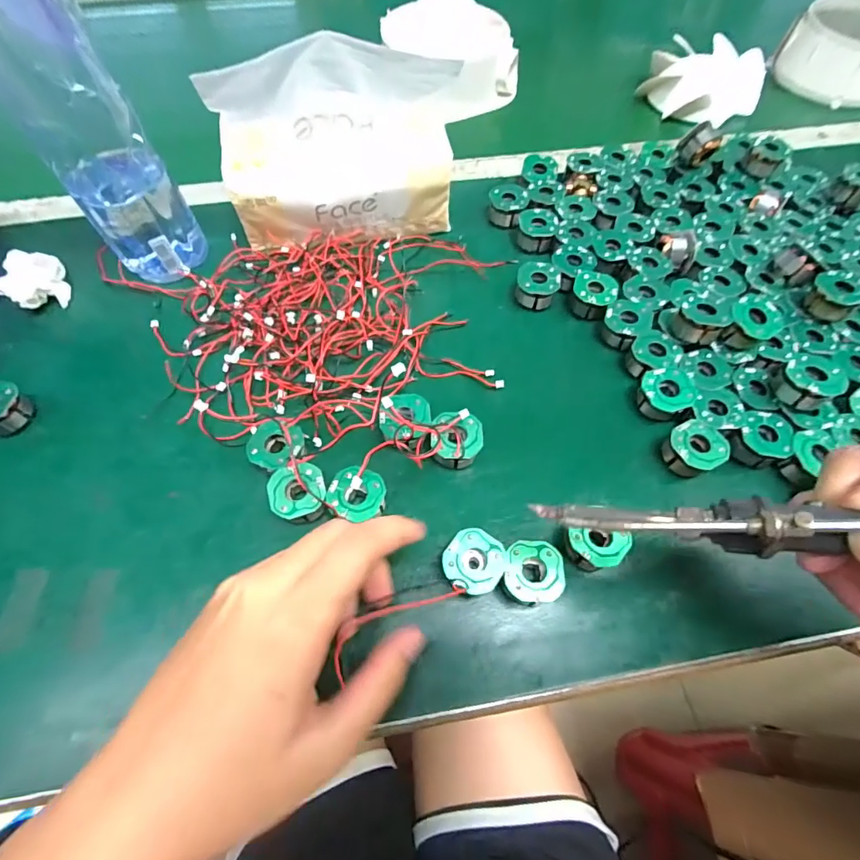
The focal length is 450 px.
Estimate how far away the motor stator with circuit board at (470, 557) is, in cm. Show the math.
Edges: (447, 544), (499, 581)
True size ≈ 3.4 cm
Size in the image = sqrt((499 - 447)^2 + (581 - 544)^2) = 64 px
Depth = focal length * true size / size in the image = 450 * 3.4 / 64 = 23.9 cm
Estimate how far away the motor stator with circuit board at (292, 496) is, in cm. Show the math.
Edges: (266, 492), (326, 492)
True size ≈ 3.4 cm
Size in the image = 326 - 266 = 60 px
Depth = focal length * true size / size in the image = 450 * 3.4 / 60 = 25.5 cm
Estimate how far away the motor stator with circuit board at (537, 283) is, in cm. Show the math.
Edges: (537, 261), (537, 311)
True size ≈ 3.7 cm
Size in the image = 311 - 261 = 50 px
Depth = focal length * true size / size in the image = 450 * 3.7 / 50 = 33.3 cm
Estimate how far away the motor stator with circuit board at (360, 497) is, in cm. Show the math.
Edges: (326, 494), (386, 494)
True size ≈ 3.5 cm
Size in the image = 386 - 326 = 60 px
Depth = focal length * true size / size in the image = 450 * 3.5 / 60 = 26.2 cm
